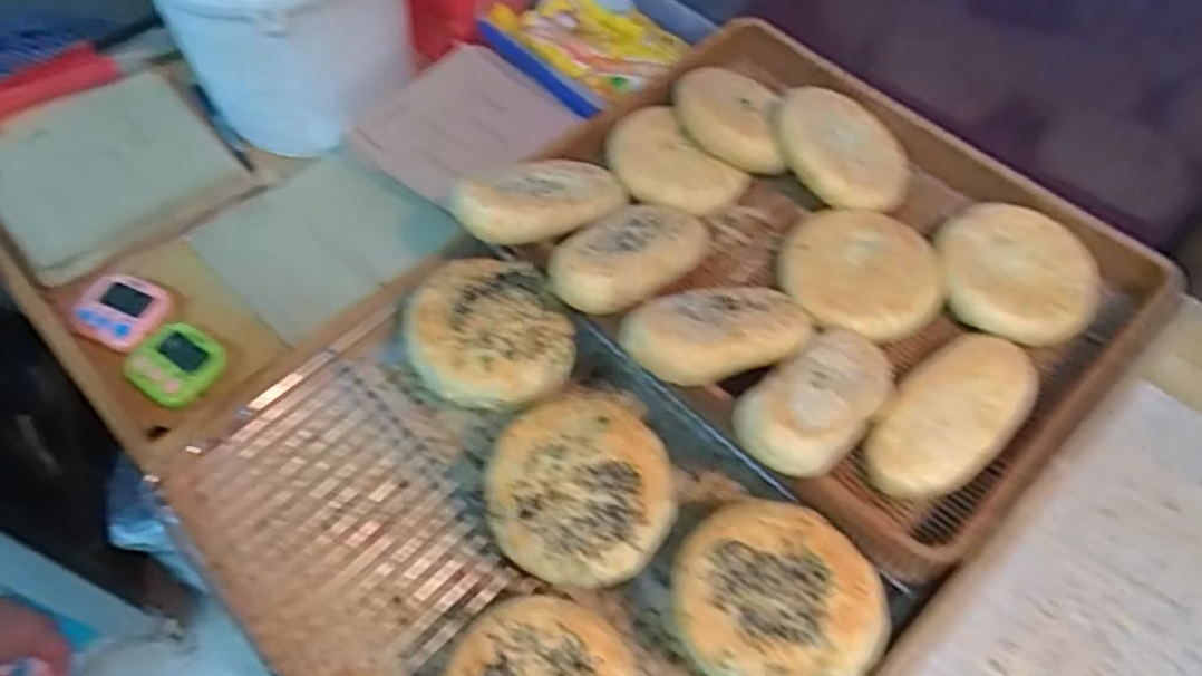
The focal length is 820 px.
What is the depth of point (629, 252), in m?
0.549
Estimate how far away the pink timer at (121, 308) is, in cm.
64.1
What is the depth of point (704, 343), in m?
0.512
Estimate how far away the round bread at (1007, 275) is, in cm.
58.6
